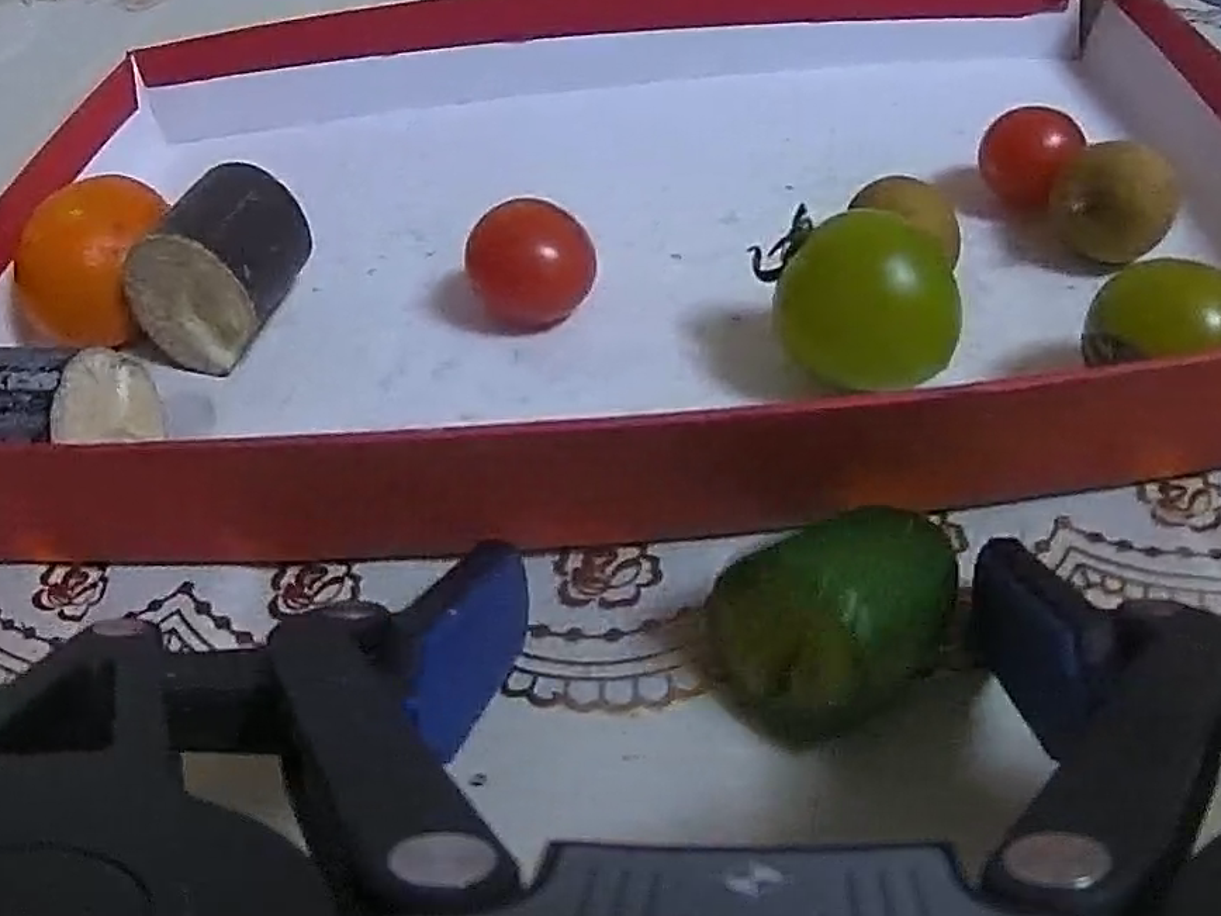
<question>If the green tomato at (862, 296) is dragged toward the red tomato at (526, 258), which side of the green tomato at (862, 296) leads, left or right?</question>
<answer>left</answer>
<question>Horizontally in the camera view, the space between the green tomato at (862, 296) and the red tomato at (526, 258) lies on which side of the green tomato at (862, 296), right or left?</question>
<answer>left</answer>
